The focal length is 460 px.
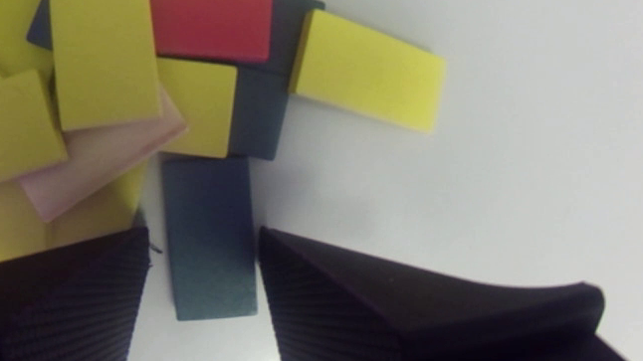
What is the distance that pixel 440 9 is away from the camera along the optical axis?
123mm

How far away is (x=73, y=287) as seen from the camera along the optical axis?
0.225 ft

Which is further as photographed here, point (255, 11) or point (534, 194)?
point (534, 194)

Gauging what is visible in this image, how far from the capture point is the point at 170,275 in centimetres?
11.4

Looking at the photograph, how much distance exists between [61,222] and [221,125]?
0.149 ft

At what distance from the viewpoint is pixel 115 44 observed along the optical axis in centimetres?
8.2

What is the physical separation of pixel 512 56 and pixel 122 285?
129 mm

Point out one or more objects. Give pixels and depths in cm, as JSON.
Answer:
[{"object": "dark green brick", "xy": [207, 213], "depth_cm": 10.9}]

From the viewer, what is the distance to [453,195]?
13.2 centimetres

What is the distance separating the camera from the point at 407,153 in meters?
0.126

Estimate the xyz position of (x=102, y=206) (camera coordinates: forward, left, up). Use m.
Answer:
(0.100, 0.052, -0.007)

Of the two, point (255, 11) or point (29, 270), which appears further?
point (255, 11)

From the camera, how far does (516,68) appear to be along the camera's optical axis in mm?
133

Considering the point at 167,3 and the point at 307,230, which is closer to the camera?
the point at 167,3

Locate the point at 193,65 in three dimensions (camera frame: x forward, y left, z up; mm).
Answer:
(97, 28, 26)

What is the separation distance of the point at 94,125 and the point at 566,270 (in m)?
0.162

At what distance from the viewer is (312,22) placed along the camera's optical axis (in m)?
0.102

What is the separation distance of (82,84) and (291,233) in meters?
0.068
